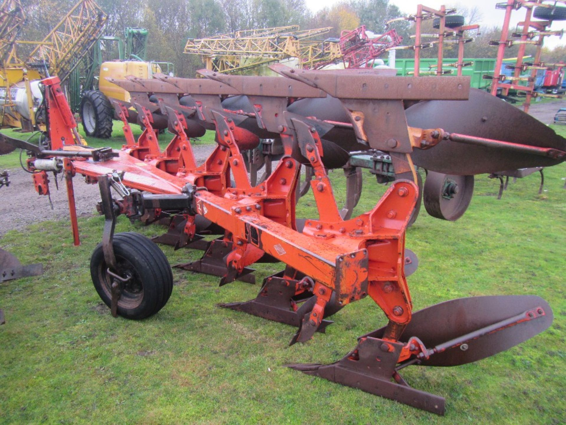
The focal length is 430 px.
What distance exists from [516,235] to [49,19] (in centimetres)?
2423

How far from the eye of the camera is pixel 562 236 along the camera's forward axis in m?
5.47

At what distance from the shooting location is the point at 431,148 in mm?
2969

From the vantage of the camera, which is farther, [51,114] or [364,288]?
[51,114]

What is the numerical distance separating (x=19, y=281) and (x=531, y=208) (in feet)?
22.7

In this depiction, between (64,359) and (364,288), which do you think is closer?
(364,288)

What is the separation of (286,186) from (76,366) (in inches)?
76.4

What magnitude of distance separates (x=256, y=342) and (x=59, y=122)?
3.79 metres

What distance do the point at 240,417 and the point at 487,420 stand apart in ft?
4.50

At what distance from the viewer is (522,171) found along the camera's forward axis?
485 centimetres

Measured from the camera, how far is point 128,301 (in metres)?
3.46

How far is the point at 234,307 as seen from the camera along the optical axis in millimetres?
3611

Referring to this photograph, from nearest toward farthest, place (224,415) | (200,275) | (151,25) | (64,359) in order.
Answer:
(224,415) → (64,359) → (200,275) → (151,25)

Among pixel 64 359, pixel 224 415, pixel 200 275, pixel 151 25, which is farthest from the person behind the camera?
pixel 151 25

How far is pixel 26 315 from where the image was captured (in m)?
3.52

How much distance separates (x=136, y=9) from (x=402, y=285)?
30444 millimetres

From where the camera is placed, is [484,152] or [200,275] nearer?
[484,152]

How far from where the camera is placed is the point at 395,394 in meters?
2.51

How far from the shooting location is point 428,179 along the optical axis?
3.56 meters

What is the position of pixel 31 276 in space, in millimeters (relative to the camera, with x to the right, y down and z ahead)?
(-2206, 559, 3807)

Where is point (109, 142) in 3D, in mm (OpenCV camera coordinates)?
(-4991, -2019, 12484)

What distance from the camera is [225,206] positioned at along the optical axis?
130 inches

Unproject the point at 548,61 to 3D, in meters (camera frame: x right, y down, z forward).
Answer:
(21.13, -11.99, 34.56)
